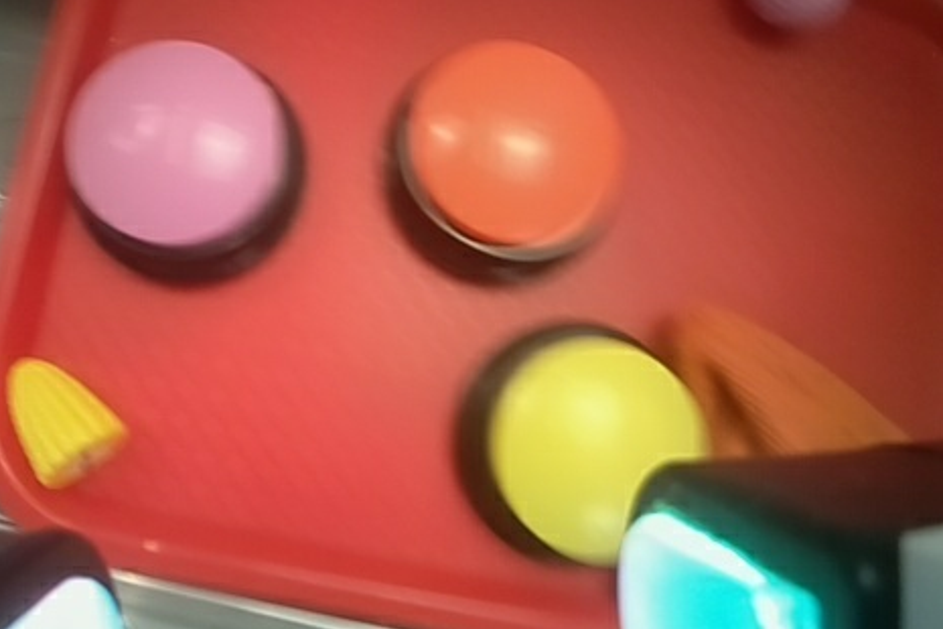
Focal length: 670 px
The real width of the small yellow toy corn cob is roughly 3.1 cm.
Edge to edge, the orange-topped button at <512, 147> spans 8.1 cm.
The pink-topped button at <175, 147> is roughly 7.8 cm across.
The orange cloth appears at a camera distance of 23.9 cm.
